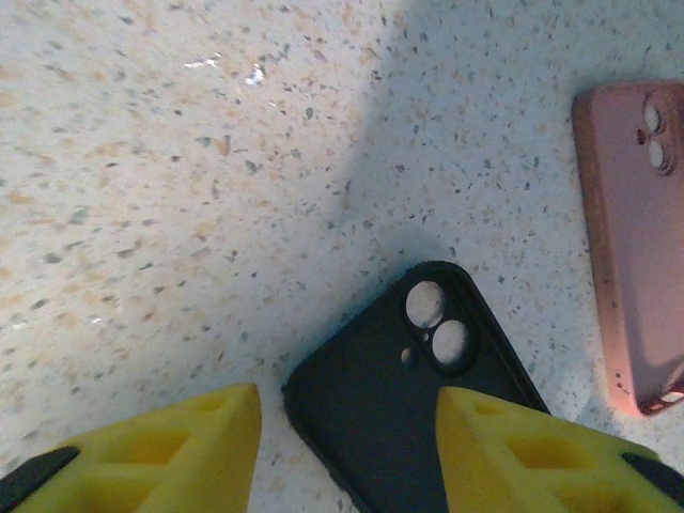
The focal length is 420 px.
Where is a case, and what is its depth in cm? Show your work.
Position in the image: (406, 394)
Opposite edges: (330, 474), (501, 328)
Span in the image = √((501 - 330)² + (474 - 328)²) = 225 px
Physical span ≈ 7.7 cm
Depth = focal length × physical span / span in the image = 420 × 7.7 / 225 = 14.4 cm
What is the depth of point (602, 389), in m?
0.184
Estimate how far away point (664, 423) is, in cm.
20.2
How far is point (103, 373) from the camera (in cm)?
10.5
